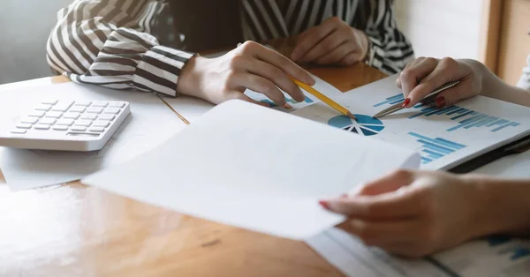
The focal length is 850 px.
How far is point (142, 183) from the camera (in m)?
0.732
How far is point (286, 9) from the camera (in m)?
1.324
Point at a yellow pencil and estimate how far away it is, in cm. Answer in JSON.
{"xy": [324, 99], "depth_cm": 97.9}
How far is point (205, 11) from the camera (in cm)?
133.6
